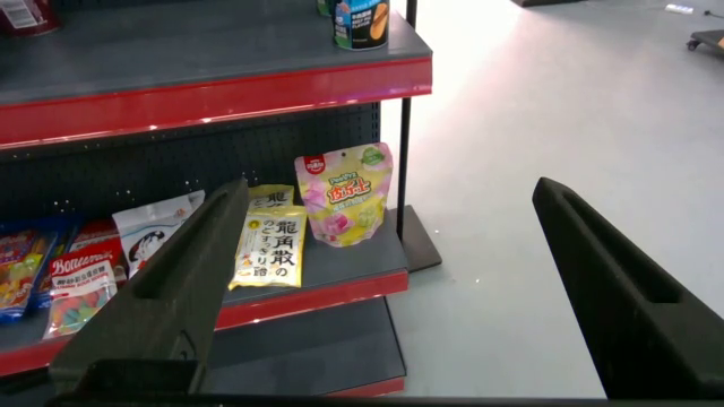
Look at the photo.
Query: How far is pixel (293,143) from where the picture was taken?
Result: 82.8 cm
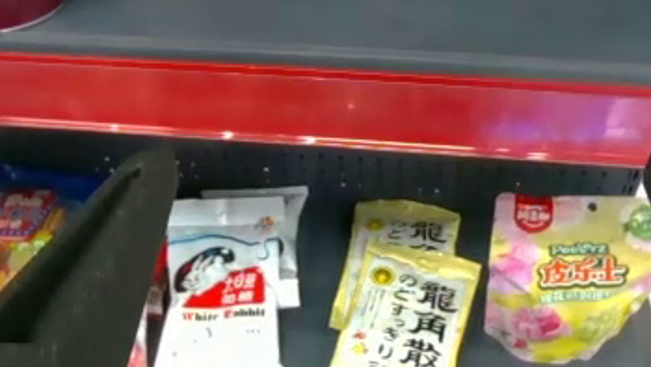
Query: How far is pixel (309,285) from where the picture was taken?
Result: 74.2 cm
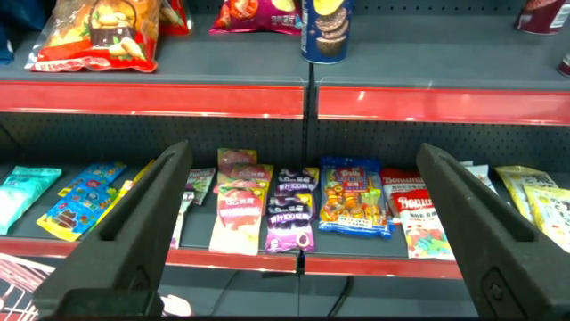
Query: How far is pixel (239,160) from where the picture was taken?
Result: 81.8 cm
